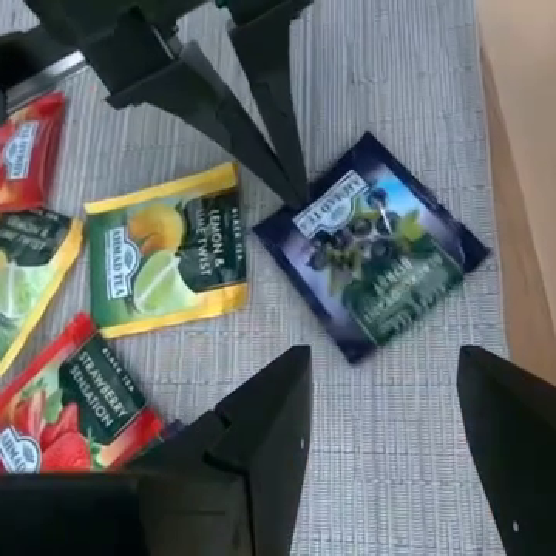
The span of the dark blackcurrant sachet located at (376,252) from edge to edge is 7 cm.
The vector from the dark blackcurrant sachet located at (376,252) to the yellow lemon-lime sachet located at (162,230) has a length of 10 cm.
